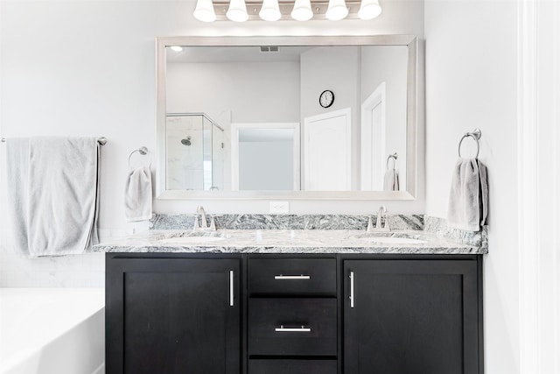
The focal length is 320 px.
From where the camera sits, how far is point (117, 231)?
81.5 inches

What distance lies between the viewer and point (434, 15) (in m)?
1.87

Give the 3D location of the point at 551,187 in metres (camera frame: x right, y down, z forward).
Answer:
(0.90, 0.00, 1.08)

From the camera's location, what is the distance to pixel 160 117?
2041mm

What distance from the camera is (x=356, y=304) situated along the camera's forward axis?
1.40 meters

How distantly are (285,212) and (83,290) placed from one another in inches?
53.8

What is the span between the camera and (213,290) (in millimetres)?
1425

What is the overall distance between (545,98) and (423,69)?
1015 mm

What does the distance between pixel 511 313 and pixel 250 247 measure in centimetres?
104

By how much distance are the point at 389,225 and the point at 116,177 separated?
69.0 inches

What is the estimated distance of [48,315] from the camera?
1.83 metres

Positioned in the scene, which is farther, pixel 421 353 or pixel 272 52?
pixel 272 52

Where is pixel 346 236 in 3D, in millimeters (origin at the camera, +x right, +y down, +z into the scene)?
(364, 271, 1763)

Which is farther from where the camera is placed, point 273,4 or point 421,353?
point 273,4

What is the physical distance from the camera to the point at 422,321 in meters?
1.40

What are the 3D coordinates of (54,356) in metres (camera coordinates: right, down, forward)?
(-0.98, 0.74, 1.40)

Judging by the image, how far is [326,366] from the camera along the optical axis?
4.56ft

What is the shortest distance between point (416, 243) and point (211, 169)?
1246mm

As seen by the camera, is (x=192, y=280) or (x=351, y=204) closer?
(x=192, y=280)

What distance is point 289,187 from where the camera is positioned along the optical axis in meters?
2.02

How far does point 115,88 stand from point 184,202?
2.79 ft
